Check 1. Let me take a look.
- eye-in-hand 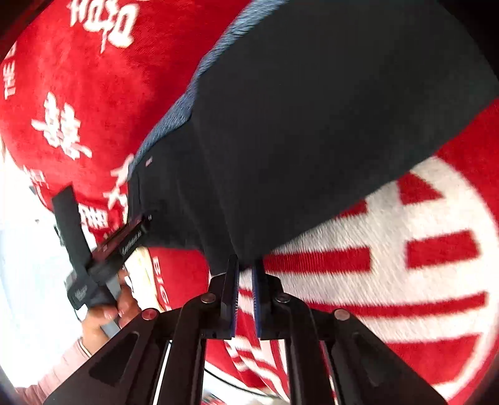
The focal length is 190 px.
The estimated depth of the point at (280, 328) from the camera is 6 centimetres.
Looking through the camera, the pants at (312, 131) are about 8 centimetres away.
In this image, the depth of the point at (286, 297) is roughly 8 centimetres.
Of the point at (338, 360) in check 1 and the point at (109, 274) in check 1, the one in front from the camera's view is the point at (338, 360) in check 1.
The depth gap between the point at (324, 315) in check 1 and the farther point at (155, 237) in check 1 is 14 centimetres.
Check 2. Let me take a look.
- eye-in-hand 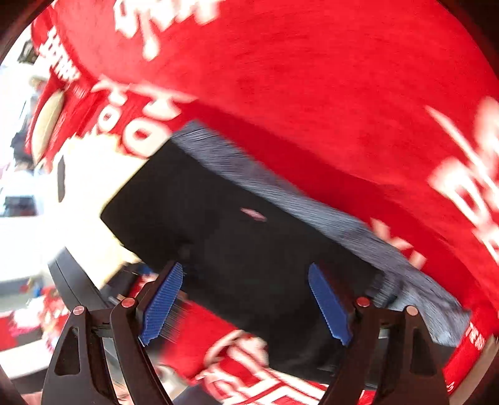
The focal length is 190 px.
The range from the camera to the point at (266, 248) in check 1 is 11 centimetres.
